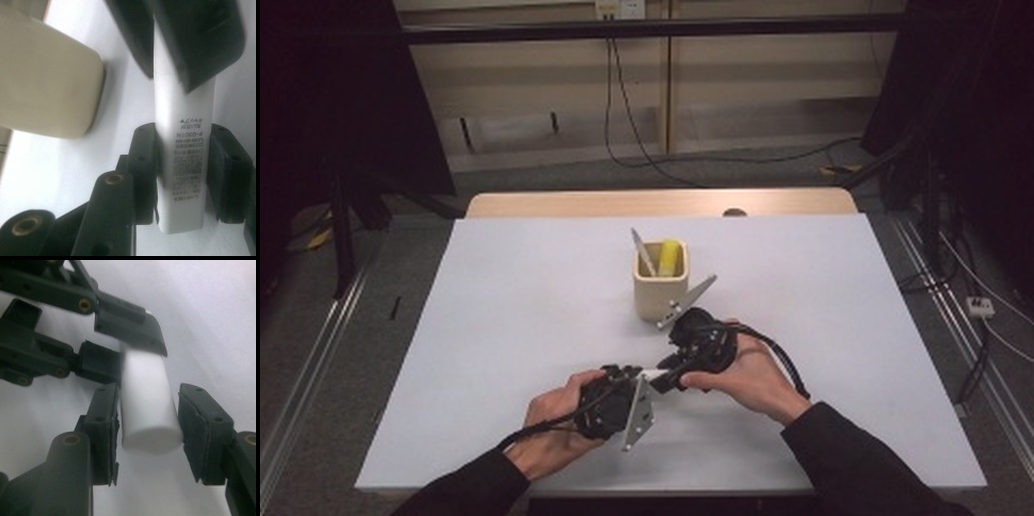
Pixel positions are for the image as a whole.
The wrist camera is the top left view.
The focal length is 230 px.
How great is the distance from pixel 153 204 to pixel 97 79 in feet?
0.48

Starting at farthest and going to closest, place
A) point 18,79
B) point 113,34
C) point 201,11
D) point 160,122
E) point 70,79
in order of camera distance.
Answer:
point 113,34 → point 70,79 → point 18,79 → point 160,122 → point 201,11

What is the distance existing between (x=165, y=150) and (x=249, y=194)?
0.03 meters

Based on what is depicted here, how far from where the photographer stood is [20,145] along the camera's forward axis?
1.149 ft

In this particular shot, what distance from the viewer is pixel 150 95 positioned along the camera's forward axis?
0.527 feet

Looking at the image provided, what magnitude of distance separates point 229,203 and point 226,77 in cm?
7.0

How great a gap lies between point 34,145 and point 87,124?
0.438 ft

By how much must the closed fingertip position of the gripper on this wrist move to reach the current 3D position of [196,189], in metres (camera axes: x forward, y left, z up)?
(-0.020, -0.003, -0.017)

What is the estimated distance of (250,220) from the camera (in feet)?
0.23

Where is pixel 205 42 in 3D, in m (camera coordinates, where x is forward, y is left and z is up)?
(0.068, -0.024, 0.026)

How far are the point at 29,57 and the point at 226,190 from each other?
15.2 cm

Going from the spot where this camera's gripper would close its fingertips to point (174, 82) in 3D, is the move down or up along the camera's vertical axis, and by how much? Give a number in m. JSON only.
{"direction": "up", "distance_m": 0.023}

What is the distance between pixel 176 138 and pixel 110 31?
166 mm

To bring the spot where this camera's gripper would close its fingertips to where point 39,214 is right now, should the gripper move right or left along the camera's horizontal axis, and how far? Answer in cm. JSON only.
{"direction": "left", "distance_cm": 4.8}

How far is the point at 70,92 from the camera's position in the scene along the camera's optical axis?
187mm

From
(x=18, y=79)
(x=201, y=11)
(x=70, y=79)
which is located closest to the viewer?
(x=201, y=11)

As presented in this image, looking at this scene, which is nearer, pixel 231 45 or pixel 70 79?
pixel 231 45

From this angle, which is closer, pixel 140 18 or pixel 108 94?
pixel 140 18

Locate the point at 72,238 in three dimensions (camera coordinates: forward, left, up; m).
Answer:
(0.066, 0.015, -0.030)

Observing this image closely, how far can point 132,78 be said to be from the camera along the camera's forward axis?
180 mm

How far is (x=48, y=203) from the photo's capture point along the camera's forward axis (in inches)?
9.85

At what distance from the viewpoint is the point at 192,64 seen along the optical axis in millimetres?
71

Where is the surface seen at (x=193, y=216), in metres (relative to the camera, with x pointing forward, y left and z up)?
(0.094, -0.027, -0.037)

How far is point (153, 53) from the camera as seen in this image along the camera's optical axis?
0.300ft

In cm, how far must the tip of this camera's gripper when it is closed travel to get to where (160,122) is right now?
2.7

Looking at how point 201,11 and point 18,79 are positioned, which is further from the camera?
point 18,79

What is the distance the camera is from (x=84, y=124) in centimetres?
20.3
